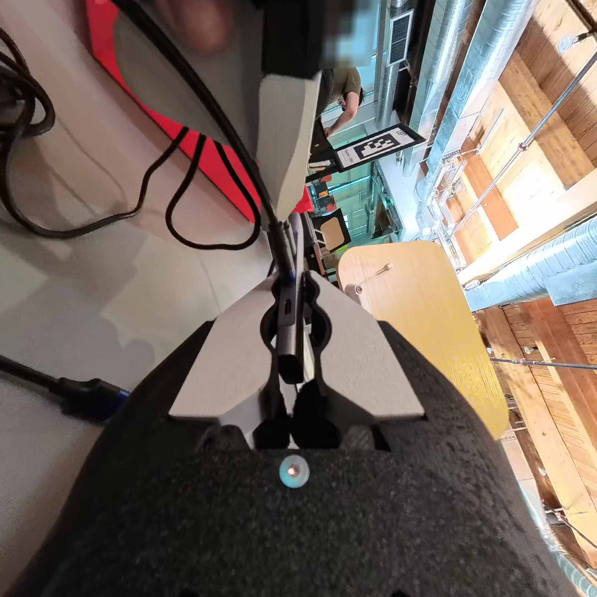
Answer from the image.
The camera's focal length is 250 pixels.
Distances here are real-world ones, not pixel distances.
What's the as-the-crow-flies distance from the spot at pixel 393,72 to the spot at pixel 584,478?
24.3 feet
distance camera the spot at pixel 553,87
8.5 feet
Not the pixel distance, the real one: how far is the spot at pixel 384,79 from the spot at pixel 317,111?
17.1 feet
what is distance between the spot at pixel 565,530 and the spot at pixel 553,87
21.7 feet
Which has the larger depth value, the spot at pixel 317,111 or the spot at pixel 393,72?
the spot at pixel 393,72
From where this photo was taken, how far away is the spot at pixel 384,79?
15.6 feet
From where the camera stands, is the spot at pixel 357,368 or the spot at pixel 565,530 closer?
the spot at pixel 357,368
